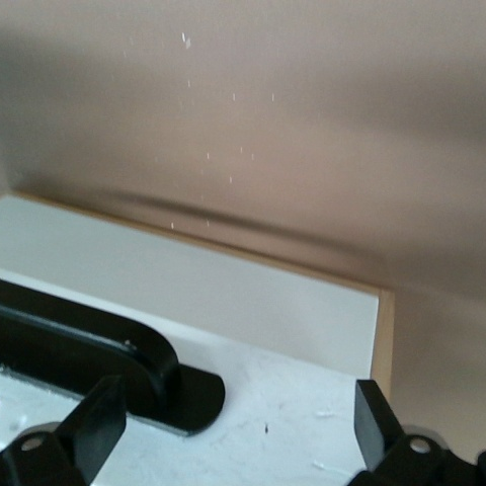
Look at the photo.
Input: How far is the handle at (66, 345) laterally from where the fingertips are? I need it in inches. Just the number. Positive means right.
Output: -3.2
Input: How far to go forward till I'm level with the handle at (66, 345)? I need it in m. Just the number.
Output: 0.013
